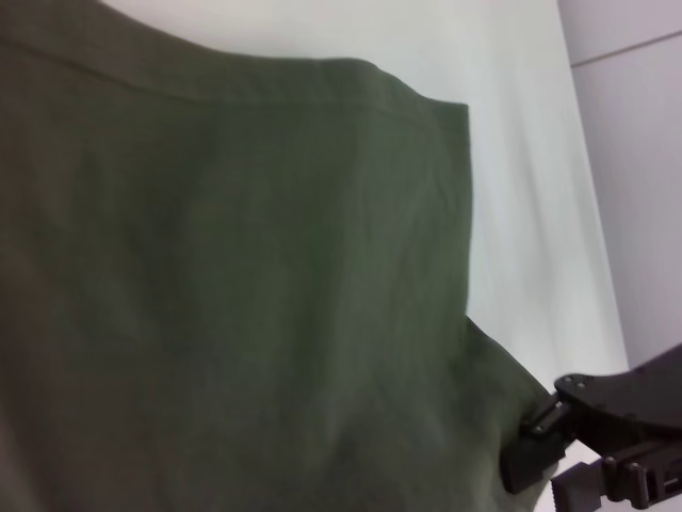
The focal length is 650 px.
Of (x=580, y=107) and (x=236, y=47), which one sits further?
(x=580, y=107)

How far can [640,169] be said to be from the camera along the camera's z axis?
2.331ft

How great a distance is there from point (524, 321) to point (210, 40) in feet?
1.028

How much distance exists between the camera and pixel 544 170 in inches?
22.19

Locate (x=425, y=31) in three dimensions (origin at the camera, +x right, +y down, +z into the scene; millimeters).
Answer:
(55, -137, 392)

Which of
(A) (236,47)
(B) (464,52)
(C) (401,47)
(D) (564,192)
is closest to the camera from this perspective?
(A) (236,47)

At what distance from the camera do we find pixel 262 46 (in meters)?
0.253

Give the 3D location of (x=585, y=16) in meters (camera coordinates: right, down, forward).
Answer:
(0.273, -0.264, 0.710)

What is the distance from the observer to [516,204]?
48.6 centimetres

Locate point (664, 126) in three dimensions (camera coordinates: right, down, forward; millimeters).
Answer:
(348, -141, 691)

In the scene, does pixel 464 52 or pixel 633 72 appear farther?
pixel 633 72

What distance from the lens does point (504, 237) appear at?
45.1 cm

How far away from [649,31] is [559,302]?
1.108 feet

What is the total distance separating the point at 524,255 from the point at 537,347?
0.222ft

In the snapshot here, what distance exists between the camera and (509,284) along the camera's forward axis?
447 millimetres

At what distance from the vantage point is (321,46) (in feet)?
0.951

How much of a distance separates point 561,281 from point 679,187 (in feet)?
0.796

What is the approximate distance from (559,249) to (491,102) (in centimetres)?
16.1

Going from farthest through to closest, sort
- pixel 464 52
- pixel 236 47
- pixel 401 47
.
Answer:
pixel 464 52, pixel 401 47, pixel 236 47

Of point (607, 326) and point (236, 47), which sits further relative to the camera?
point (607, 326)

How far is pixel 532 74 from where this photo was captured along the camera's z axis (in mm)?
580

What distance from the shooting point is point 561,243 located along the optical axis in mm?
573

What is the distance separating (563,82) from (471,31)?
256mm
